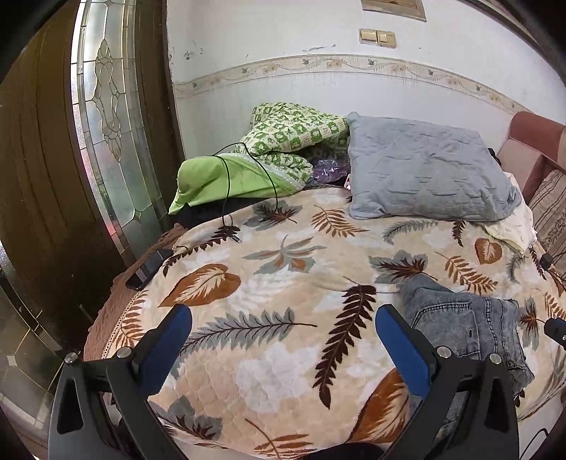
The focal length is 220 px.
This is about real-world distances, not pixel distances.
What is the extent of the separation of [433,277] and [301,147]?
55.2 centimetres

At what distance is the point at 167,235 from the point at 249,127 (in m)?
0.72

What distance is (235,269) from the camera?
0.44 meters

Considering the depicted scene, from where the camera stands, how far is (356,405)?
211 millimetres

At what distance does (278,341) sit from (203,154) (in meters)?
1.14

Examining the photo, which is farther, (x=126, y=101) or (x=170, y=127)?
(x=170, y=127)

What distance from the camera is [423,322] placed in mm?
247

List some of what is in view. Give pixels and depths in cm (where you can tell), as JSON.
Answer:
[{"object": "glass door", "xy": [106, 124]}, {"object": "black cable", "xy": [229, 184]}, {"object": "phone", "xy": [149, 269], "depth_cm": 45.2}, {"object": "green patterned quilt", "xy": [283, 142], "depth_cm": 63.2}, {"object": "grey pillow", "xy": [425, 173], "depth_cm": 51.8}, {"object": "pants", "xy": [463, 318]}]

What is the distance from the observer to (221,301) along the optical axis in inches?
14.40

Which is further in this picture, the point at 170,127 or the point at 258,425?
the point at 170,127

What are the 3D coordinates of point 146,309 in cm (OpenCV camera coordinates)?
(-26.5, 12.8, 35.1)

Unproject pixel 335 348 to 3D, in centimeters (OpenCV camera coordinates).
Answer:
(7.7, 15.0, 28.0)

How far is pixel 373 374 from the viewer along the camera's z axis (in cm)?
23.9

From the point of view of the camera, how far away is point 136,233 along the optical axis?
0.81m

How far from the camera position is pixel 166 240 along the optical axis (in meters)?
0.54

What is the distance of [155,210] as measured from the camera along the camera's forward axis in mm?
924

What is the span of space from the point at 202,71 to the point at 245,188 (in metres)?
0.86

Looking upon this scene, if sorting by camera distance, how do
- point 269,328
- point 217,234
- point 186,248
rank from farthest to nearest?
1. point 217,234
2. point 186,248
3. point 269,328
